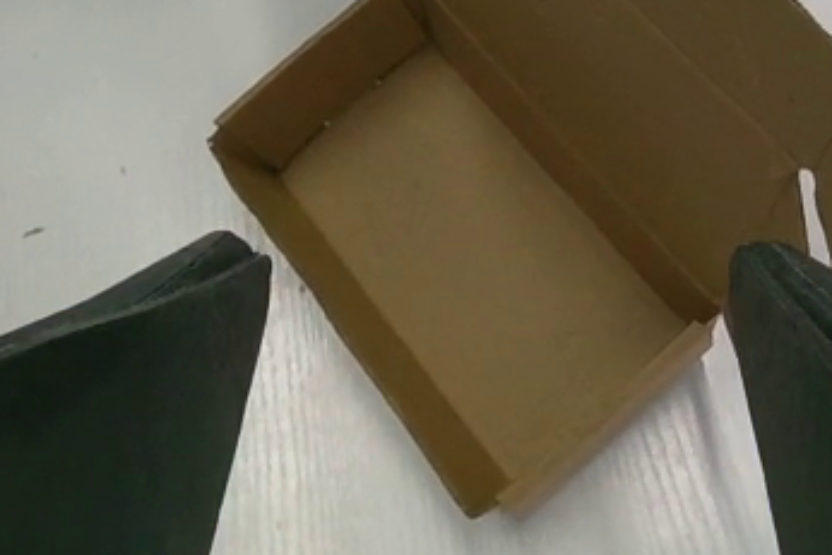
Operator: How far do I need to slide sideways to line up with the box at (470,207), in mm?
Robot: 20mm left
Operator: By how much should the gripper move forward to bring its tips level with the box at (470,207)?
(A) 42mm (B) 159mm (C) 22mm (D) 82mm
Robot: B
